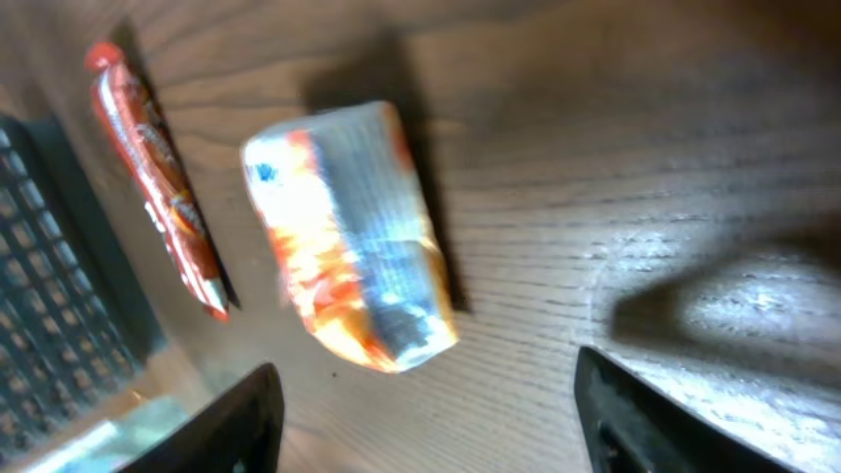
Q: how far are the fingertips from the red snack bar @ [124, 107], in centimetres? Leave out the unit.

23.0

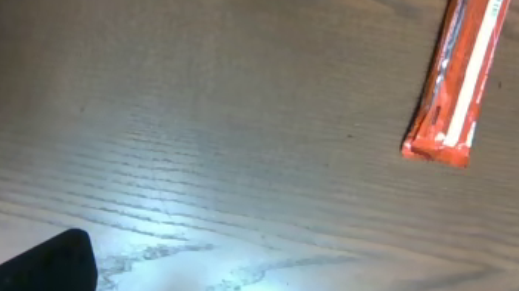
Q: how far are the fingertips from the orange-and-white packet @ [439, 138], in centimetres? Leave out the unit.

26.9

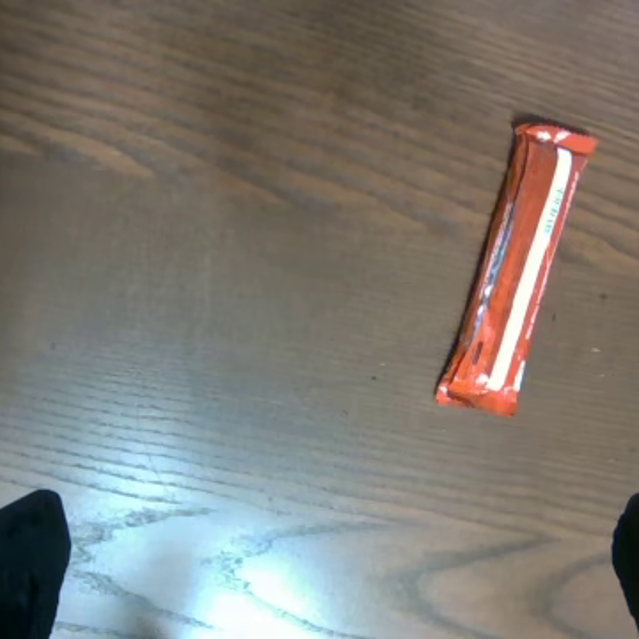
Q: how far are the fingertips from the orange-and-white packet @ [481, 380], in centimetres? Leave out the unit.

26.9

